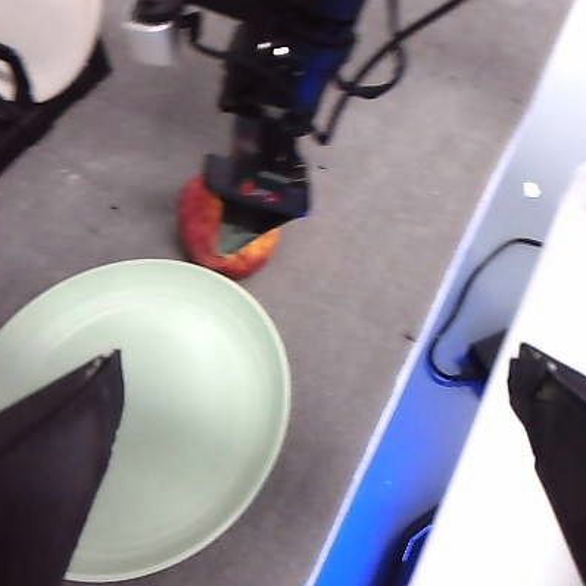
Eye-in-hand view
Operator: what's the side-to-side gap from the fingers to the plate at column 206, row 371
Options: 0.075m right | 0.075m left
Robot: 0.075m left
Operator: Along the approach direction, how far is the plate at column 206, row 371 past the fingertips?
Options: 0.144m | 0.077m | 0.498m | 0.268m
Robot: 0.268m
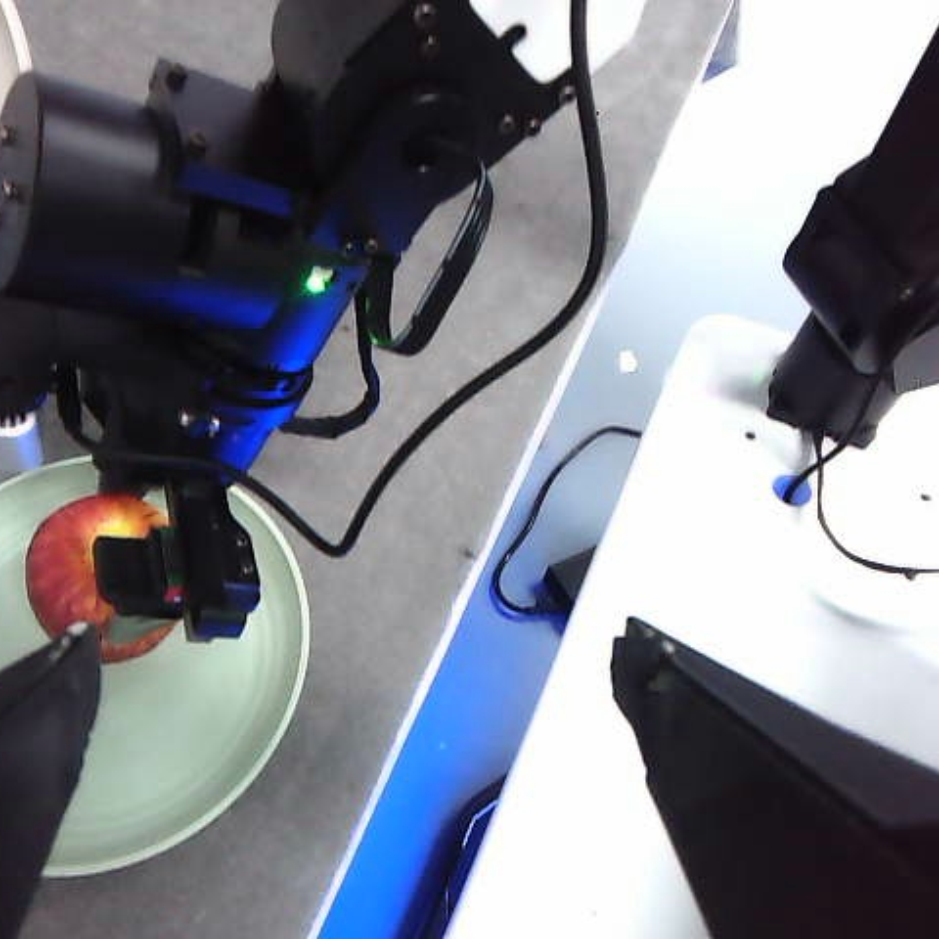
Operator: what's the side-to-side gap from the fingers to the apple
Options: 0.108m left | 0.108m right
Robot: 0.108m left
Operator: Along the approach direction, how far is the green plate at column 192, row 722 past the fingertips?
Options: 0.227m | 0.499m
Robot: 0.227m
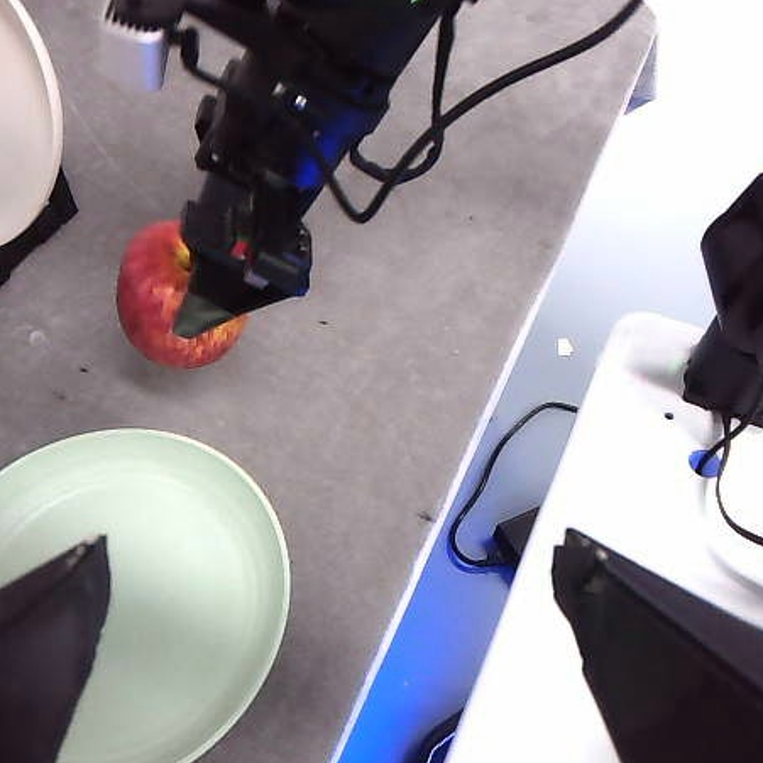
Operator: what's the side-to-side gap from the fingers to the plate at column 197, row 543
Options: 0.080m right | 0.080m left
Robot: 0.080m left
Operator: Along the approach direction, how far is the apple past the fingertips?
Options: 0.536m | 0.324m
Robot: 0.324m
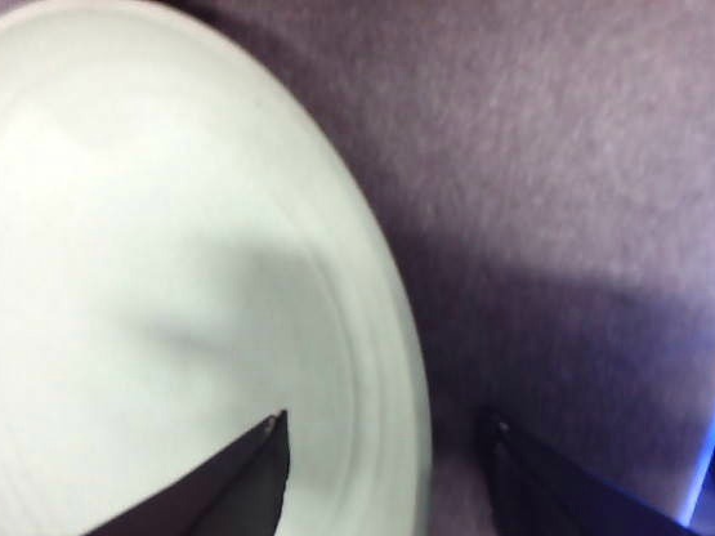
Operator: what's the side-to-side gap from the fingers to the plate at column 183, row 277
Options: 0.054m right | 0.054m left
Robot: 0.054m left
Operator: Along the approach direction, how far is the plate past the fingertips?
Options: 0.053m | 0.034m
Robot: 0.034m
